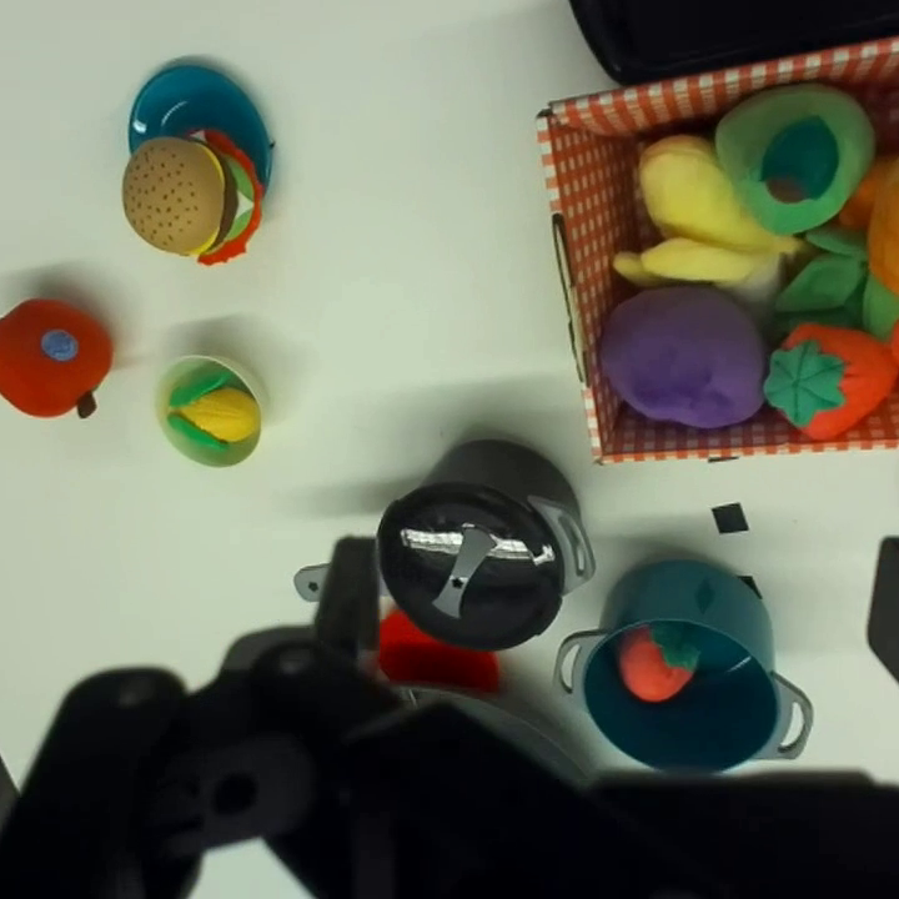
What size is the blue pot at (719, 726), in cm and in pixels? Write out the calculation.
Actual size ~ 13.2 cm
Edge pixels: (611, 595), (774, 758)
Size in the image = sqrt((774 - 611)**2 + (758 - 595)**2) = 231 px
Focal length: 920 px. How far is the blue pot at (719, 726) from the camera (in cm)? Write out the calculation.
Depth = focal length * actual size / size in the image = 920 * 13.2 / 231 = 52.6 cm
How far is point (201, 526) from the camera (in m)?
0.695
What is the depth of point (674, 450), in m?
0.461
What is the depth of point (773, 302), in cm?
46.5
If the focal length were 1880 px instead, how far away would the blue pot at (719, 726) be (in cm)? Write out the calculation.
Depth = focal length * actual size / size in the image = 1880 * 13.2 / 231 = 107.4 cm
